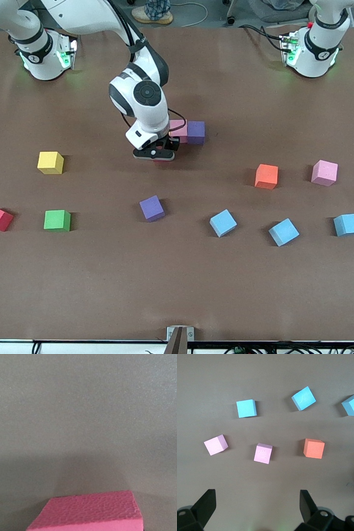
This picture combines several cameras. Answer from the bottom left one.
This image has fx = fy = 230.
**Question:** How far is the spot at pixel (173, 354) from me, looking through this camera?
1. 28.9 in
2. 61.9 in
3. 13.5 in
4. 6.3 in
**Answer:** 4. 6.3 in

**Question:** camera to the spot at pixel (127, 406) distance pls
1. 6.5 in
2. 12.1 in
3. 3.5 in
**Answer:** 1. 6.5 in

**Question:** the depth at the spot at pixel (172, 357)?
1. 3.6 in
2. 6.3 in
**Answer:** 2. 6.3 in

**Question:** Say the depth of the spot at pixel (76, 507).
1. 2.6 in
2. 5.7 in
**Answer:** 2. 5.7 in

**Question:** Find the distance between the spot at pixel (28, 377) and the camera.
1. 6.7 in
2. 4.3 in
**Answer:** 1. 6.7 in

**Question:** distance from camera to the spot at pixel (48, 470)?
1. 3.0 in
2. 6.8 in
3. 4.5 in
**Answer:** 2. 6.8 in

**Question:** Looking at this photo, what's the depth of the spot at pixel (122, 367)?
1. 14.0 in
2. 6.5 in
**Answer:** 2. 6.5 in

**Question:** what's the real distance the spot at pixel (127, 406) to the spot at pixel (76, 507)
1. 3.0 in
2. 5.1 in
3. 8.4 in
**Answer:** 1. 3.0 in

